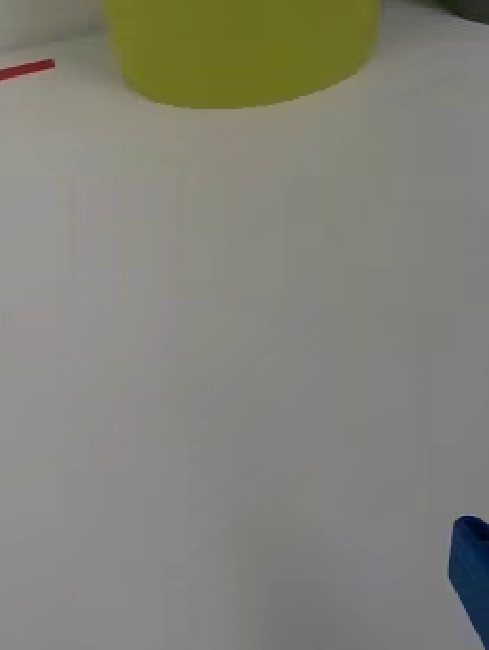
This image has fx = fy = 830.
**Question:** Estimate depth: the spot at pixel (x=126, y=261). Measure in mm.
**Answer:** 362 mm

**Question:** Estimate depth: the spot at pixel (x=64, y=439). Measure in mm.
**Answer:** 282 mm

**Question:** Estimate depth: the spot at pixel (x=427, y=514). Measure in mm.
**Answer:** 248 mm

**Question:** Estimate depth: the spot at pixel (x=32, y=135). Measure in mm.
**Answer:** 467 mm

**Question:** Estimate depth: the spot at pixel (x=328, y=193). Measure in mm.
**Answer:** 386 mm

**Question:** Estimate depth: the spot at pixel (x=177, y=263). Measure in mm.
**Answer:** 357 mm

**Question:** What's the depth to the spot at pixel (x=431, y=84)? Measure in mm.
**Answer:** 462 mm

